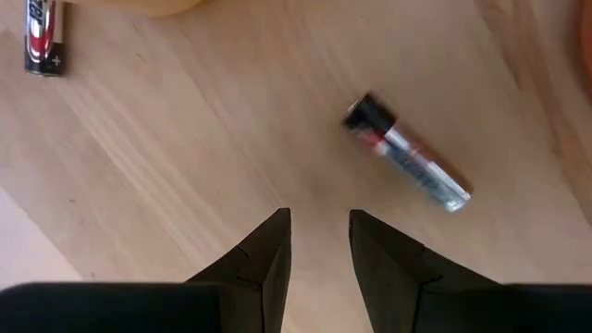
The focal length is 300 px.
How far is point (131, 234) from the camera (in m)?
0.125
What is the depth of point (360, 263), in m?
0.094
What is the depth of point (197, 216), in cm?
12.1
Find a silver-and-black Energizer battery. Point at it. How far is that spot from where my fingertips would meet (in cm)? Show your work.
Where the fingertips would meet: at (326, 221), depth ≈ 11.0 cm
Silver-and-black Energizer battery: at (371, 121), depth ≈ 10.3 cm
Ahead = object depth - fingertip depth = 10.3 - 11.0 = -0.7 cm
Right of the fingertips ≈ 1.5 cm
Down from the fingertips ≈ -3.6 cm
Distance = sqrt(ahead^2 + right^2 + down^2) = sqrt((-0.7)^2 + 1.5^2 + (-3.6)^2) = 4.0 cm
